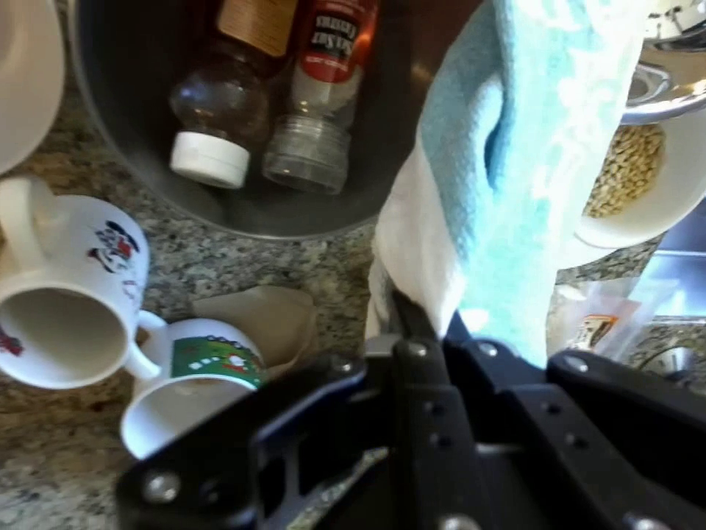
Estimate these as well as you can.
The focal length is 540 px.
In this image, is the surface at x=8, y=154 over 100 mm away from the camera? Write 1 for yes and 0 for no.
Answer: 1
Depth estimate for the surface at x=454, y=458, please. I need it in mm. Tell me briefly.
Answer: The range from the camera to the surface at x=454, y=458 is 85 mm.
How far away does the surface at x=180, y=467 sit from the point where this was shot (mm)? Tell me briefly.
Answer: The surface at x=180, y=467 is at a depth of 87 mm.
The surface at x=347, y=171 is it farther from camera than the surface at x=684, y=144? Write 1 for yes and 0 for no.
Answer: 0
